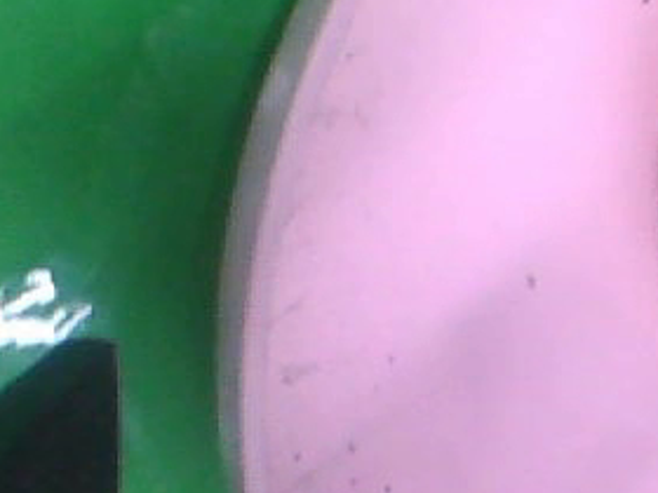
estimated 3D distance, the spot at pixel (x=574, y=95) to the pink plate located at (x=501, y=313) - 38 mm
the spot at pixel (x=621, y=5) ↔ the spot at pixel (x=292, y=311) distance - 75 mm
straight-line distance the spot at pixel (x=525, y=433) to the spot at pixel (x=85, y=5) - 101 mm
